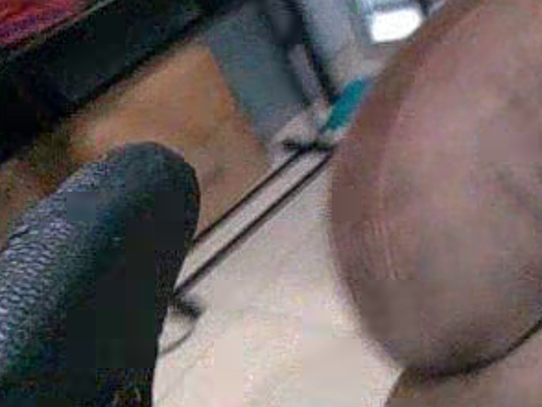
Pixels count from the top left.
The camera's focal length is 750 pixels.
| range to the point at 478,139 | 731 mm |
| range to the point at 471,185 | 728 mm |
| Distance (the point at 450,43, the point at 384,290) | 264 mm |
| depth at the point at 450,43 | 755 mm |
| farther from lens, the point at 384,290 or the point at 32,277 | the point at 384,290 |
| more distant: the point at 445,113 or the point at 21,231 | the point at 445,113 |
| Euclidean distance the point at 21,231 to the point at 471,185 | 686 mm |
